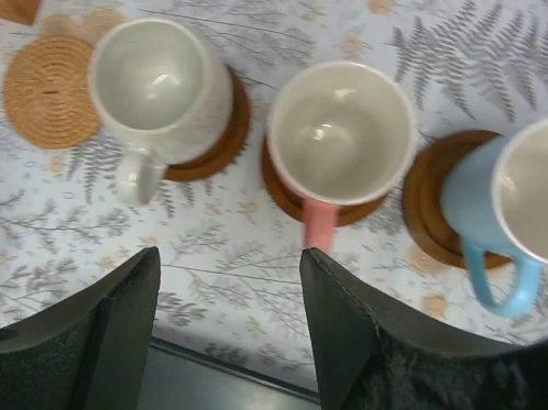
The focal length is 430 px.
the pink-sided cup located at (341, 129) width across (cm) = 8.3
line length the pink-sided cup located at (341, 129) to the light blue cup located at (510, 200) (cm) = 13.9
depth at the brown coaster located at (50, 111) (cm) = 36.8
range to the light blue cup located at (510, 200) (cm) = 32.6
